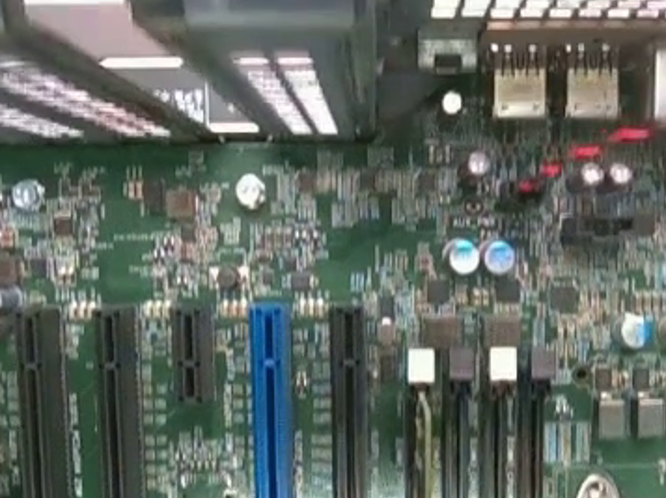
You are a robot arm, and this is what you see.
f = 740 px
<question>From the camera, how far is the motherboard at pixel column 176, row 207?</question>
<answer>The motherboard at pixel column 176, row 207 has a depth from the camera of 7.8 in.</answer>
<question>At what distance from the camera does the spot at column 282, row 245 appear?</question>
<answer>From where the picture was taken, the spot at column 282, row 245 is about 7.8 in away.</answer>
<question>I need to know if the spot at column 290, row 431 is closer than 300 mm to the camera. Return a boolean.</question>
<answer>True</answer>
